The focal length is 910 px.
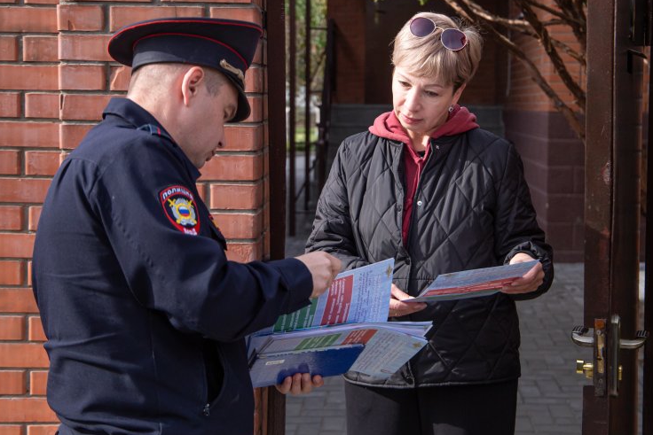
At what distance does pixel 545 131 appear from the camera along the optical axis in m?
9.45

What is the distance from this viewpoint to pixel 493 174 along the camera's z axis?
259 centimetres

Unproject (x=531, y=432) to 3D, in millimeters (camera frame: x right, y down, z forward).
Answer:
(1104, 1163, 4930)

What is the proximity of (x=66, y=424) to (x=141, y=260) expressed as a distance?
0.41 metres

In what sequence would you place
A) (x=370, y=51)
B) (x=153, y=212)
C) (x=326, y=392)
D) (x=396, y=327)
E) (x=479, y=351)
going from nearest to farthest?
(x=153, y=212), (x=396, y=327), (x=479, y=351), (x=326, y=392), (x=370, y=51)

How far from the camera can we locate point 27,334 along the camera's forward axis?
9.49 ft

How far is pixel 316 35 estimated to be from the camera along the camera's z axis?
25.7 m

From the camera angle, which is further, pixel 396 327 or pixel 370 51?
pixel 370 51

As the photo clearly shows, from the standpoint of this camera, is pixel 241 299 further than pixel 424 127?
No

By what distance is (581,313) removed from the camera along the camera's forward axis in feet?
24.6

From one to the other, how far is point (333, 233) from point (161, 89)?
1.04 metres

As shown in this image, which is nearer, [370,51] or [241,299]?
[241,299]

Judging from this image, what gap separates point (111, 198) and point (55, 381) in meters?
0.40

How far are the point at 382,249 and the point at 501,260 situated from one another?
35 centimetres

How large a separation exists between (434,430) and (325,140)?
9.44 meters

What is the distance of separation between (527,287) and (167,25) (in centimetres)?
126

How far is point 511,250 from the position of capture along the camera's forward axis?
2577mm

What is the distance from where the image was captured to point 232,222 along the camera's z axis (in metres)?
2.77

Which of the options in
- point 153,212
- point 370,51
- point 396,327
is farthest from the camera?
point 370,51

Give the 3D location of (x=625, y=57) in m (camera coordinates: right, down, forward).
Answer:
(0.82, -0.44, 2.49)

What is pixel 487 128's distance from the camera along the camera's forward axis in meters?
12.4

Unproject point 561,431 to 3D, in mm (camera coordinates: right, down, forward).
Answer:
(1266, 1159, 4928)

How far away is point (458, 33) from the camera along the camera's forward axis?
8.45 ft
